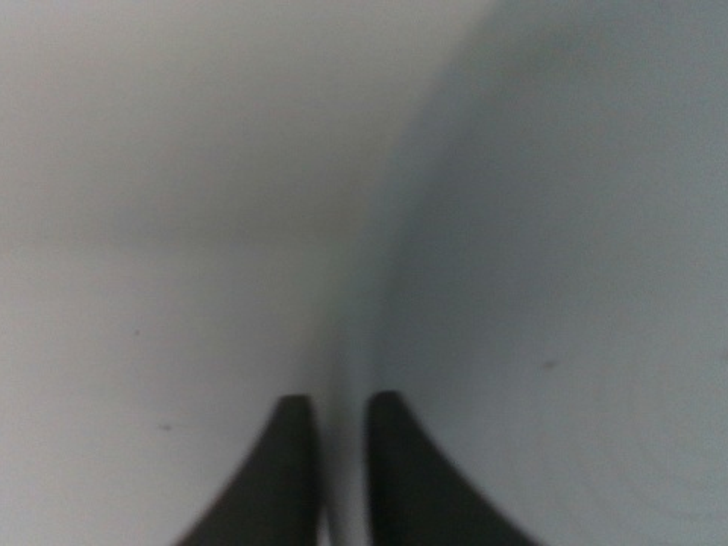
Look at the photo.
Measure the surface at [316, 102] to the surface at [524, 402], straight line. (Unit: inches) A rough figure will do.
~3 in
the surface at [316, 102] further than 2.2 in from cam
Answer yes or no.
Yes
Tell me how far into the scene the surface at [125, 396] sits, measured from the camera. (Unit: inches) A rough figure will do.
~5 in
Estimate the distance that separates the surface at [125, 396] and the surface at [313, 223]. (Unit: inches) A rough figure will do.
~2 in
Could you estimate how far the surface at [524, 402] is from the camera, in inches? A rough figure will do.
~5 in
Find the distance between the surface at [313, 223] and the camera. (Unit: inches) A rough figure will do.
~5 in
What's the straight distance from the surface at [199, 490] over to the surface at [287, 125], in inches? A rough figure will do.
~3 in
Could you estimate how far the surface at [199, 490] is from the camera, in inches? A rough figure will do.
~5 in
